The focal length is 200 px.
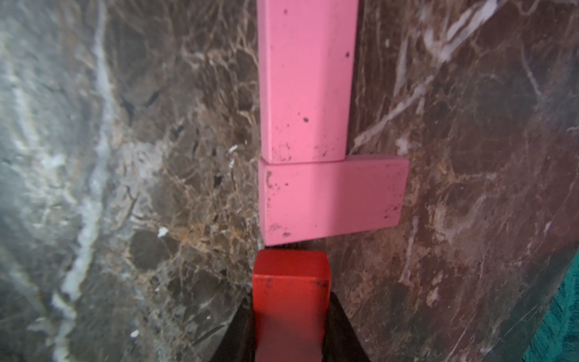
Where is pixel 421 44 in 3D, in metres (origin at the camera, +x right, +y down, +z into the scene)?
(0.057, -0.056, 0.087)

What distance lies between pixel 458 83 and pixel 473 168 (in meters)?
0.049

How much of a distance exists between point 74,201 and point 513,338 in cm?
35.2

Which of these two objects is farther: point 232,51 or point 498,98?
point 498,98

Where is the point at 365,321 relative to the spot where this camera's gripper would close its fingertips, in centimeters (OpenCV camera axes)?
(4.9, 2.9, 3.3)

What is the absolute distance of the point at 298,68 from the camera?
0.063 m

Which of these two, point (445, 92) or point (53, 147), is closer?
point (53, 147)

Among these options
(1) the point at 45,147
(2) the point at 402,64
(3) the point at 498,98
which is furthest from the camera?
(3) the point at 498,98

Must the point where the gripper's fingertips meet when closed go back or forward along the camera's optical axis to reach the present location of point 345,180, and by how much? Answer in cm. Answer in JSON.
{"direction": "back", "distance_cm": 1.7}

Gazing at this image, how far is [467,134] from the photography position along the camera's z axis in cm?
10.9

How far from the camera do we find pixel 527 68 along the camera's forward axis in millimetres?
107

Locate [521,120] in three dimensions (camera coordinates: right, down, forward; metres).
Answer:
(0.136, -0.035, 0.117)

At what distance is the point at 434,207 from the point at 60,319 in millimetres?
179

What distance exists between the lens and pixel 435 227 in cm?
12.2

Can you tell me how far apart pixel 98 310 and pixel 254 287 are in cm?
6.3

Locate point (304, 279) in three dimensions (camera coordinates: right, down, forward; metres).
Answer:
(0.006, 0.032, 0.075)

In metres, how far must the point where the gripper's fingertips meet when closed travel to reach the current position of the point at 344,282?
0.036

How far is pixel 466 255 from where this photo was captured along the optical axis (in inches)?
5.48

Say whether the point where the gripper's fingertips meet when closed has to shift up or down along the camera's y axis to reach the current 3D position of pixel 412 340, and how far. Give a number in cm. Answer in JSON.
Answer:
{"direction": "down", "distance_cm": 5.6}

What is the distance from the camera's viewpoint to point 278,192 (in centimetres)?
7.2

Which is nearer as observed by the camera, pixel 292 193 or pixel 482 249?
pixel 292 193

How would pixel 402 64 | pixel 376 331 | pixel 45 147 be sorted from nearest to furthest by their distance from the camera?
1. pixel 45 147
2. pixel 402 64
3. pixel 376 331

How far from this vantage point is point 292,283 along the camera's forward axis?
7.5 centimetres

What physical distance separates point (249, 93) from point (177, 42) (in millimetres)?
25

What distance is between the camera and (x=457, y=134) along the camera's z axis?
4.20 inches

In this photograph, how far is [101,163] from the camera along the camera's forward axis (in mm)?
67

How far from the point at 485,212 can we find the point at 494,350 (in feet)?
0.537
